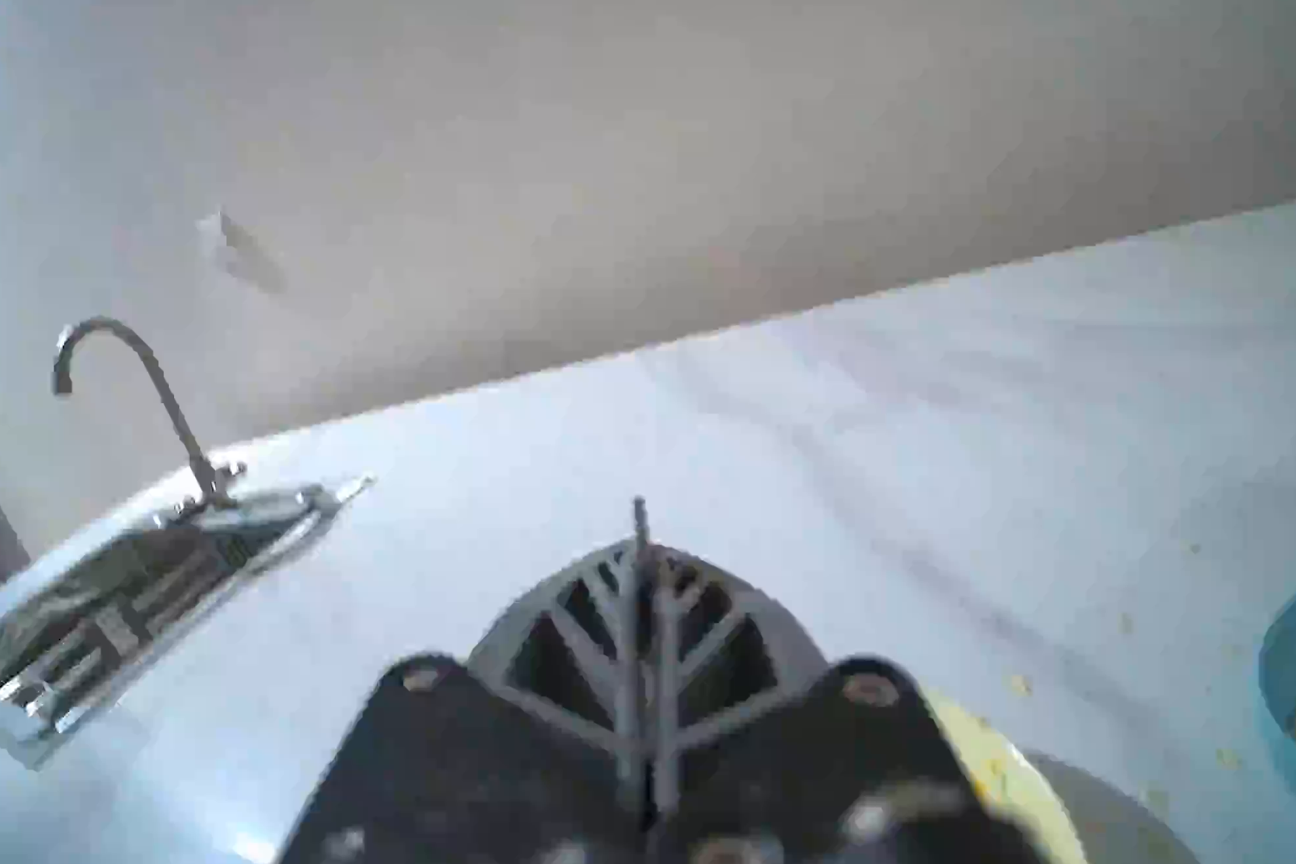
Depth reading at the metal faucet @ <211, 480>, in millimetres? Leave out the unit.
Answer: 774
